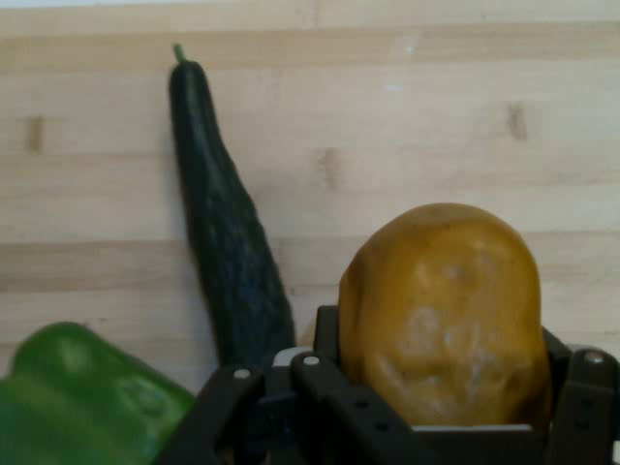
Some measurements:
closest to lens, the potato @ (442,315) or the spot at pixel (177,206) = the potato @ (442,315)
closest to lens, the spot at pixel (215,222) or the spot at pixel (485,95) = the spot at pixel (215,222)
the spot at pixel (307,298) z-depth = 275 mm
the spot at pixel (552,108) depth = 302 mm
